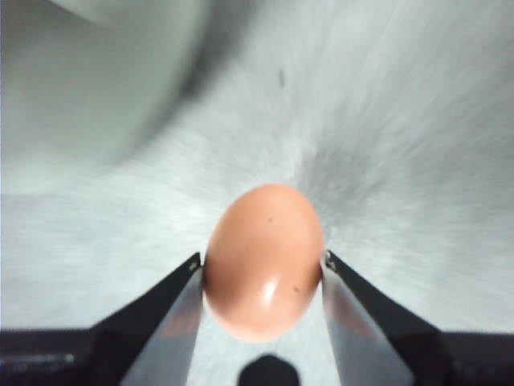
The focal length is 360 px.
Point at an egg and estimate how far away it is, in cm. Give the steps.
Pixel: (265, 249)
Edge pixels: (255, 342), (270, 184)
Size in pixels = √((270 - 255)² + (342 - 184)²) = 159 px
True size ≈ 5.3 cm
Depth = focal length · true size / size in pixels = 360 · 5.3 / 159 = 12.0 cm
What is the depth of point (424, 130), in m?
0.185
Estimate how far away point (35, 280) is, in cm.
22.9
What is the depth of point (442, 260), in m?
0.191
